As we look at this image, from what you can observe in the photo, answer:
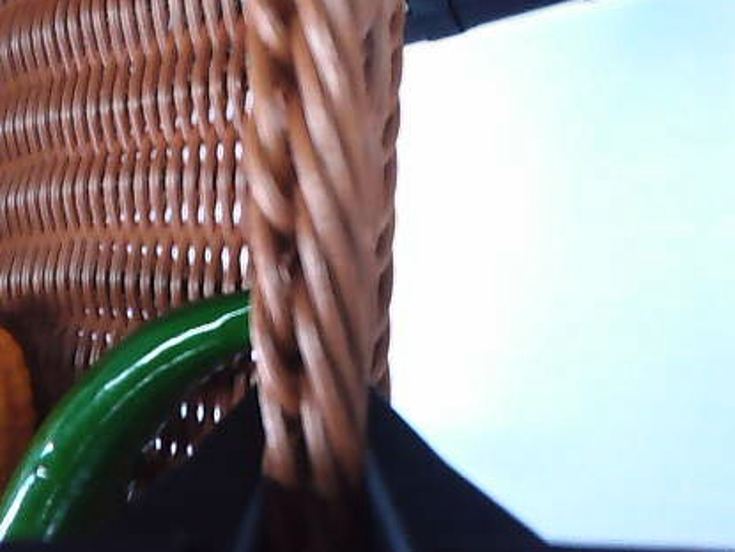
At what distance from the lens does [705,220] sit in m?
0.353

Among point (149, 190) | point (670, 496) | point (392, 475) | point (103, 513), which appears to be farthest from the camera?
point (670, 496)

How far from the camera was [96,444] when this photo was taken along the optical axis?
0.147 meters

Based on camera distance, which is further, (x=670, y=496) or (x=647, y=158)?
(x=647, y=158)

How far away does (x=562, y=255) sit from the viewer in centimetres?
38.5

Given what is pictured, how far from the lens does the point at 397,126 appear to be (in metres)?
0.114

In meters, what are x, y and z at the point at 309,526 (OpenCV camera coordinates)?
(-0.007, 0.030, 0.098)

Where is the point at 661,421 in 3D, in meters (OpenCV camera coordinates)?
(0.116, 0.058, 0.330)

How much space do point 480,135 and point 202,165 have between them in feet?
0.952

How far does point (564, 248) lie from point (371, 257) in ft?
0.988

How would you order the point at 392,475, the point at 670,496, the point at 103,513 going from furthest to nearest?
the point at 670,496 > the point at 103,513 > the point at 392,475

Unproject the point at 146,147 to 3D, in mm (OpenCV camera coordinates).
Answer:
(-53, -31, 188)

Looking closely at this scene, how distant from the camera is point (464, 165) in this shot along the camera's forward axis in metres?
0.443

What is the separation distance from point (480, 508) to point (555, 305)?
297mm

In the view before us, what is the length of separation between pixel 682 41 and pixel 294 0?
0.350 m

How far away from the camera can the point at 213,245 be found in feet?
0.577

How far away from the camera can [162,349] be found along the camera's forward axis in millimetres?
149

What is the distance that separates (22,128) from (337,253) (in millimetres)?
156

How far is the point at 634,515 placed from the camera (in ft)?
1.059

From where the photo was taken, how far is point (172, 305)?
0.592ft

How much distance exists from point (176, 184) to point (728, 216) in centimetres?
25.6

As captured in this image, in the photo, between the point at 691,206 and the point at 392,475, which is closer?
the point at 392,475

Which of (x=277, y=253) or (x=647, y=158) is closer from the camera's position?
(x=277, y=253)
